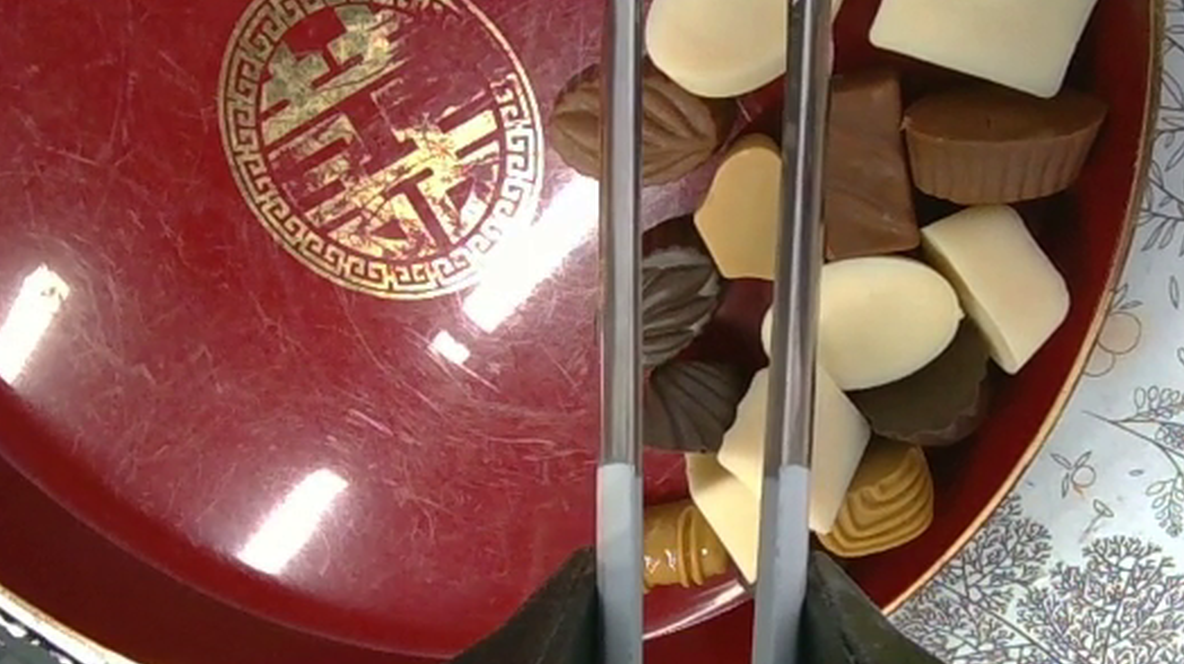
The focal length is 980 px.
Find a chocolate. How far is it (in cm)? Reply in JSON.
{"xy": [999, 141], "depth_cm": 17.8}
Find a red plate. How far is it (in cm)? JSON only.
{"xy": [181, 321], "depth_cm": 23.0}
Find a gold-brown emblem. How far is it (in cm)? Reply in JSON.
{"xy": [376, 91], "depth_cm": 20.2}
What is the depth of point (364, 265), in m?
0.220
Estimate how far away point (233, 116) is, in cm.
20.7
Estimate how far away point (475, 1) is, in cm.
19.2
